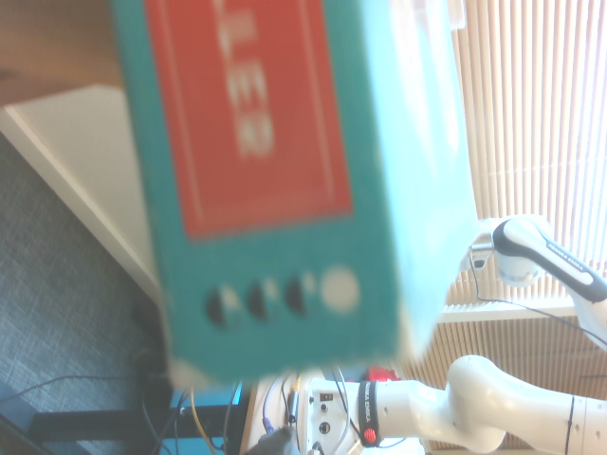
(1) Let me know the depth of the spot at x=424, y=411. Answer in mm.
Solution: The depth is 1038 millimetres.
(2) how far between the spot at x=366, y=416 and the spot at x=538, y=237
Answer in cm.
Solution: About 47.1 centimetres.
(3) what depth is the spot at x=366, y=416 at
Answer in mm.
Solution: That's 1052 millimetres.
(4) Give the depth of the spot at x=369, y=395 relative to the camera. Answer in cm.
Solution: The spot at x=369, y=395 sits about 105.6 centimetres away.
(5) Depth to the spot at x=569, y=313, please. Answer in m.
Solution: Around 1.625 metres.
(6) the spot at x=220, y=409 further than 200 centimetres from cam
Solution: nope
